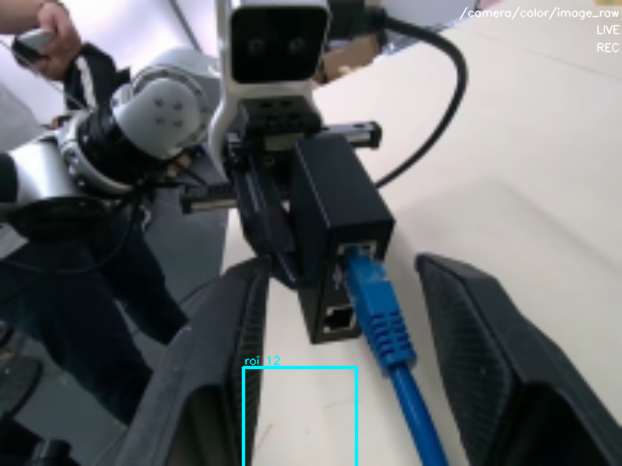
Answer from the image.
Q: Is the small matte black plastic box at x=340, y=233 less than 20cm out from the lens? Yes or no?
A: Yes.
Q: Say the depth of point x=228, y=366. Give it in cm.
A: 6.1cm.
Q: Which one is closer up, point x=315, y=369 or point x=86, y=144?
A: Point x=315, y=369.
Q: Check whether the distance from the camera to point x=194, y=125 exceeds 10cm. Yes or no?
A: Yes.
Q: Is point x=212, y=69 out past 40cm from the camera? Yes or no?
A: No.
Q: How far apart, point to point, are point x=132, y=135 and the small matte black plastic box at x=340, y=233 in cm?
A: 20.4cm.
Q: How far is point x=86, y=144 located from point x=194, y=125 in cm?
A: 7.8cm.
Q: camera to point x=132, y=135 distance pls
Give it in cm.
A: 25.5cm.
